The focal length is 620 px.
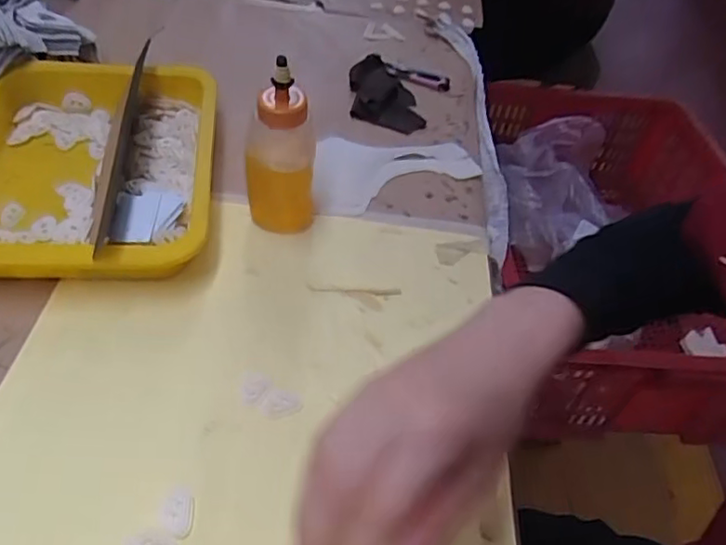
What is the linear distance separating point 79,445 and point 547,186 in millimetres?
803

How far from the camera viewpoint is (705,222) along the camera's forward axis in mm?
402

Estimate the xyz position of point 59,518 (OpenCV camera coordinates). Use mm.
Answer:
(-162, 131, 320)

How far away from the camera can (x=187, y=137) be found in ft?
1.758

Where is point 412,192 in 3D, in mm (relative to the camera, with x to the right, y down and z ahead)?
(43, -69, 544)

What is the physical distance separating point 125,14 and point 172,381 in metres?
0.517

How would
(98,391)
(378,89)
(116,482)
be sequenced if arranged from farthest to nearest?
(378,89), (98,391), (116,482)

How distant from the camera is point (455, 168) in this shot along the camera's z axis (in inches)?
22.46

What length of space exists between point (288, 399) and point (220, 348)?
58 millimetres

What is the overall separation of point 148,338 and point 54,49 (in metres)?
0.330

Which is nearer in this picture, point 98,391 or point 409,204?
point 98,391

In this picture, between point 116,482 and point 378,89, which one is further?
point 378,89

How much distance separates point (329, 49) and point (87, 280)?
41.9cm

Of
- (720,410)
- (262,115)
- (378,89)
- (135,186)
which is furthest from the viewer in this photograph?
(720,410)

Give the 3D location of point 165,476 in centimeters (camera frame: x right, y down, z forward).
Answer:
(-11.1, 11.5, 34.2)

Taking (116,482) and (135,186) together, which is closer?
(116,482)

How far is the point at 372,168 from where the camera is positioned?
1.818 feet

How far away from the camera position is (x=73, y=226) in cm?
45.1

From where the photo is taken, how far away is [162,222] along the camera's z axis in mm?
432

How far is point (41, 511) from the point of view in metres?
0.321

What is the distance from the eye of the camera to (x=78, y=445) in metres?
0.350

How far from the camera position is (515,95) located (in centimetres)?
112.8

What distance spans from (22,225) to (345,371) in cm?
27.2
